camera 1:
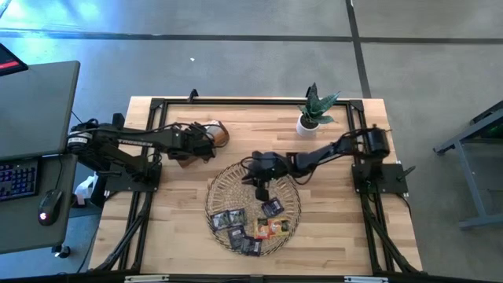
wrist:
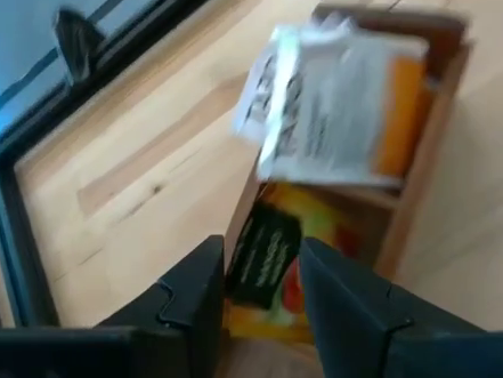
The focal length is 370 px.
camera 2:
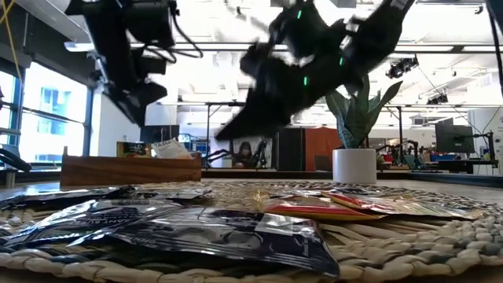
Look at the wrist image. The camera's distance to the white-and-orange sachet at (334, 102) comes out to 16 cm.
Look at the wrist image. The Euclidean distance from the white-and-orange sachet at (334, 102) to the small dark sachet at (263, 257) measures 7 cm.
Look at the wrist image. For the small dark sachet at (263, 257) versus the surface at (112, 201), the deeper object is the surface at (112, 201).
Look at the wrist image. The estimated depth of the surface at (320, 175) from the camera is 16 cm.
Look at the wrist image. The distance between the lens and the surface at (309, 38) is 15 cm.
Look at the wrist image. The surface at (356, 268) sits 8 cm from the camera.
